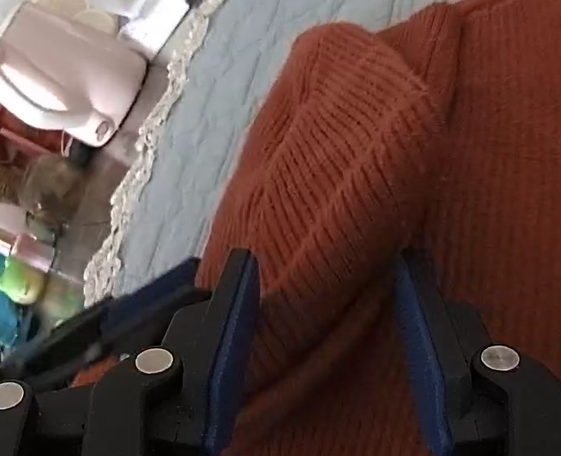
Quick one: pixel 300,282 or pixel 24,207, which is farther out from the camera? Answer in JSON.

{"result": "pixel 24,207"}

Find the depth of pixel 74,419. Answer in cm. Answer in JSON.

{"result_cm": 7.6}

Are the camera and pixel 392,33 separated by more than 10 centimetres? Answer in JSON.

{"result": true}

